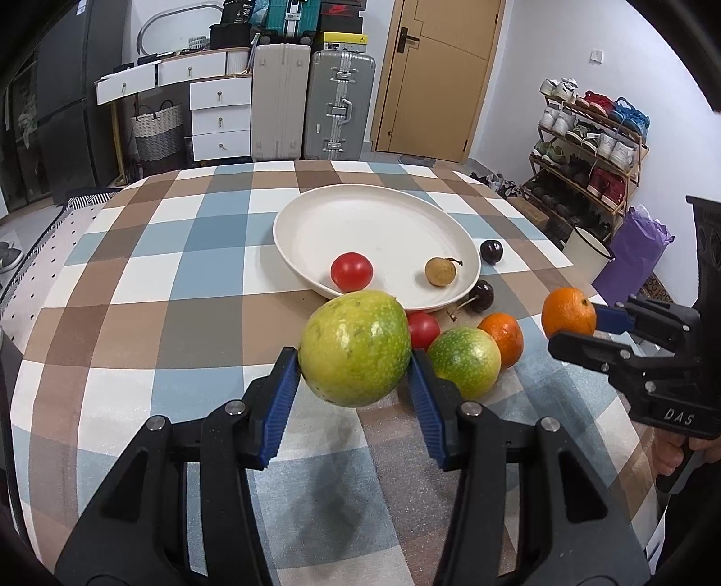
Tell me the distance between the camera and point (405, 59). -> about 5.1 ft
distance from camera to point (527, 215)? -> about 4.2 ft
Where along the depth axis is point (204, 86), counting from the camera? -> about 3.4 ft
